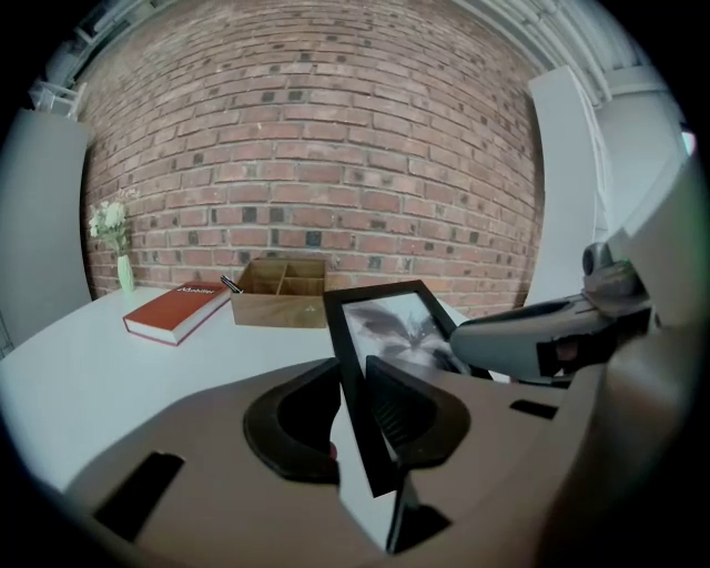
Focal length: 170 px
Q1. Which one is farther, camera-wise: the point at (x=460, y=266) or the point at (x=290, y=311)?
A. the point at (x=290, y=311)
B. the point at (x=460, y=266)
A1. B

Q2. how far between the point at (x=417, y=338) and the point at (x=468, y=170)
A. 8.8 centimetres
B. 31.9 centimetres
C. 16.8 centimetres
D. 60.7 centimetres
A2. D

Q3. Range to the point at (x=417, y=338)?
A. 7.3 centimetres
B. 12.7 centimetres
A3. B

Q4. Can you tell how far the point at (x=265, y=318) is from the camera?
A. 30.2 centimetres
B. 14.8 centimetres
C. 7.3 centimetres
D. 61.7 centimetres
A4. A

Q5. The point at (x=384, y=205) vs the point at (x=501, y=267): is the first one farther from the camera?
A. No
B. Yes
A5. A

Q6. How far into the scene is the point at (x=468, y=170), counting from the camera?
A. 80.0 centimetres
B. 42.7 centimetres
A6. B

Q7. How long would a straight line from the point at (x=460, y=266) to the point at (x=501, y=267) be?
A. 11.9 centimetres
B. 25.1 centimetres
C. 5.7 centimetres
A7. B

Q8. I'm wondering how far the point at (x=290, y=311) is from the point at (x=384, y=205).
A. 35.7 centimetres
B. 78.2 centimetres
A8. A

